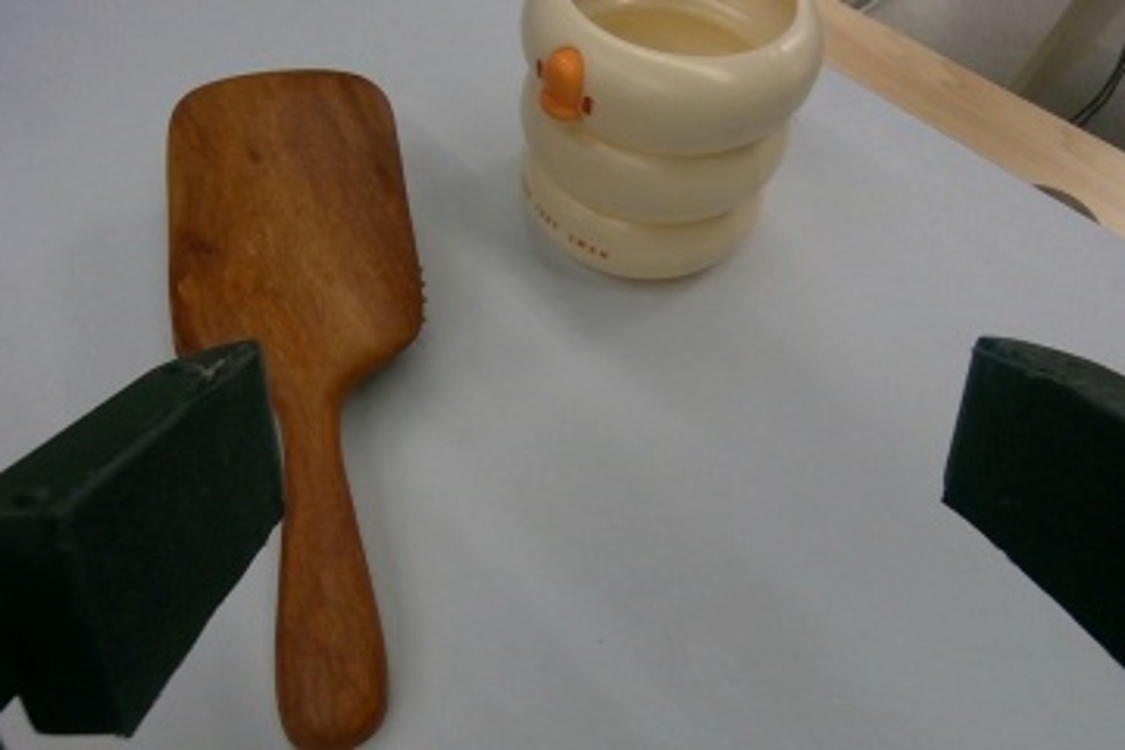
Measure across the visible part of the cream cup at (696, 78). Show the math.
True span ≈ 8.8 cm
Opposite edges: (548, 78), (814, 78)
Apparent span = 814 − 548 = 266 px
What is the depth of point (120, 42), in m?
0.342
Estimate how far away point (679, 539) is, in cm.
22.9
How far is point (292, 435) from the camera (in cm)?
20.8
